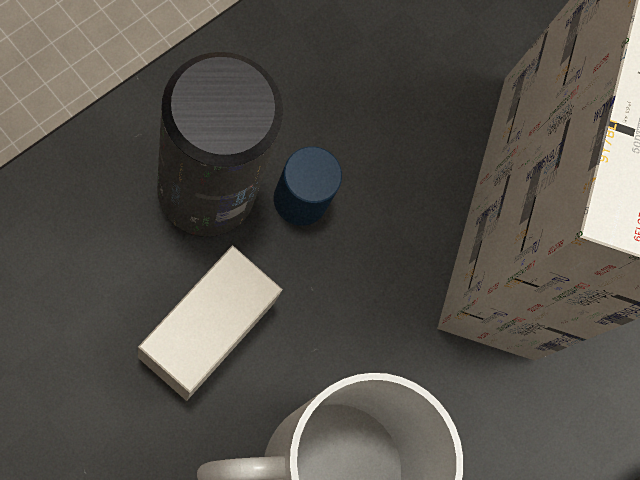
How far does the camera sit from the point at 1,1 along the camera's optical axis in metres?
1.589

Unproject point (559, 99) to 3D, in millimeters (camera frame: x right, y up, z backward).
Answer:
(109, 64, -517)

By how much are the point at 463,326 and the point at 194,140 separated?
193 millimetres

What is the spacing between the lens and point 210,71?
49.4cm

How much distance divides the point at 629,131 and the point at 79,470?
321 millimetres

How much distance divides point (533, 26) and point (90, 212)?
0.926 ft

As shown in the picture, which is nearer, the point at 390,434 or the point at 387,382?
the point at 387,382

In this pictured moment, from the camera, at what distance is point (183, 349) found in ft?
1.825

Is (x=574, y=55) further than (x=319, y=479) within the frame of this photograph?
No

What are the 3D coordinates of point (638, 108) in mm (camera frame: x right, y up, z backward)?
(122, 51, -435)

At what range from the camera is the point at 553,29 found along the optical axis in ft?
1.894

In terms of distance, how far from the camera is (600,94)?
454 millimetres

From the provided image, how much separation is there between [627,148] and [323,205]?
19.6 cm

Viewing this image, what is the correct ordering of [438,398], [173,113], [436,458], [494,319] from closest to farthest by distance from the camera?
[173,113] < [436,458] < [494,319] < [438,398]

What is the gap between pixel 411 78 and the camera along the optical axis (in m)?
0.654

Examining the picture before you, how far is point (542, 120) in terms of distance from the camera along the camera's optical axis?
21.13 inches

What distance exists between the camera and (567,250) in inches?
17.22

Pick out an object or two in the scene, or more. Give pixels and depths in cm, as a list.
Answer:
- box (208,322): 56.1 cm
- cylinder (307,185): 57.8 cm
